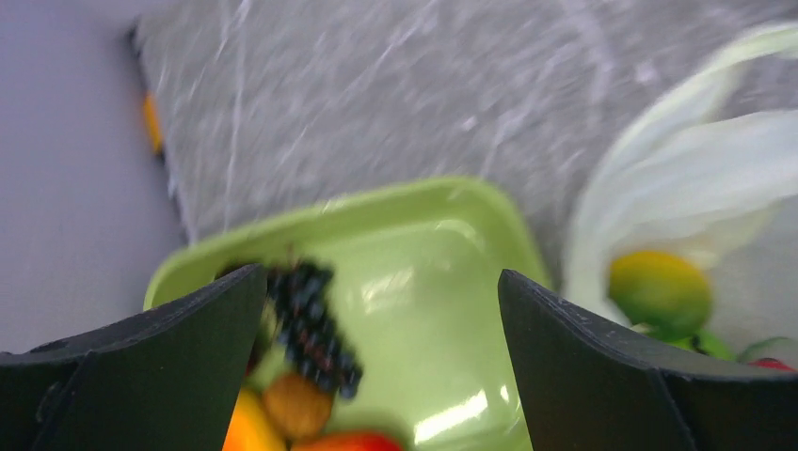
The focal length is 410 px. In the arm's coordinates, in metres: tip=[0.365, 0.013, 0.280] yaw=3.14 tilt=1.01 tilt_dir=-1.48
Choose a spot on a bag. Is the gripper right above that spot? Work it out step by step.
Bag: at (691, 185)
Where the gripper would land: (432, 275)
Gap right in the image ≈ 0.160 m
Gap up in the image ≈ 0.052 m
Image right, in the arm's axes = (cos(yaw), sin(yaw)) = (cos(3.14), sin(3.14)) = (-1.000, 0.002)
Image up, in the arm's axes = (-sin(yaw), cos(yaw)) = (-0.002, -1.000)
Move = gap right * image right + gap up * image up = 0.160 * (-1.000, 0.002) + 0.052 * (-0.002, -1.000) = (-0.160, -0.052) m
New position = tip + move = (0.365, 0.013) + (-0.160, -0.052) = (0.205, -0.039) m
Length of the move = sqrt((-0.160)^2 + (-0.052)^2) = 0.168 m
Lined up (within 0.02 m)? 0.168 >= 0.02, so no
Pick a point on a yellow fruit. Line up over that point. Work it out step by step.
Yellow fruit: at (661, 291)
Where the gripper would land: (432, 275)
Gap right in the image ≈ 0.174 m
Gap up in the image ≈ -0.011 m
Image right, in the arm's axes = (cos(yaw), sin(yaw)) = (cos(3.14), sin(3.14)) = (-1.000, 0.002)
Image up, in the arm's axes = (-sin(yaw), cos(yaw)) = (-0.002, -1.000)
Move = gap right * image right + gap up * image up = 0.174 * (-1.000, 0.002) + (-0.011) * (-0.002, -1.000) = (-0.174, 0.011) m
New position = tip + move = (0.365, 0.013) + (-0.174, 0.011) = (0.191, 0.024) m
Length of the move = sqrt((-0.174)^2 + 0.011^2) = 0.174 m
Lined up before moving (within 0.02 m)? 0.174 >= 0.02, so no
